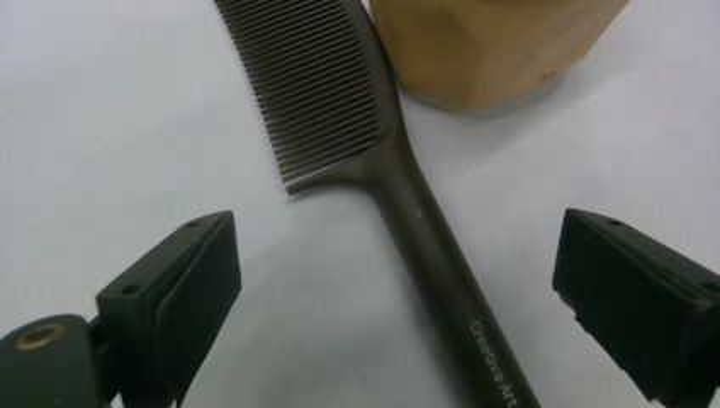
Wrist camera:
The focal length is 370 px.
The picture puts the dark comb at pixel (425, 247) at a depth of 11.8 cm.
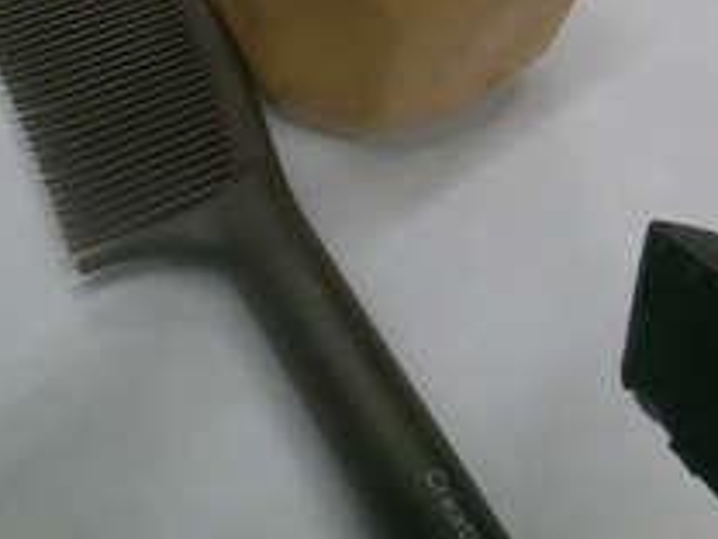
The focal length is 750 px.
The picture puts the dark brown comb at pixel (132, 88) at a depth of 15.1 cm.
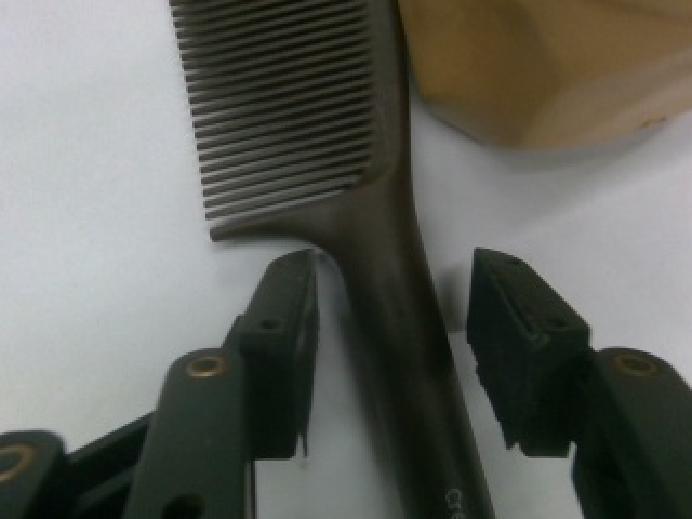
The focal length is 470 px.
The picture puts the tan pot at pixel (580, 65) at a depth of 7.2 cm.
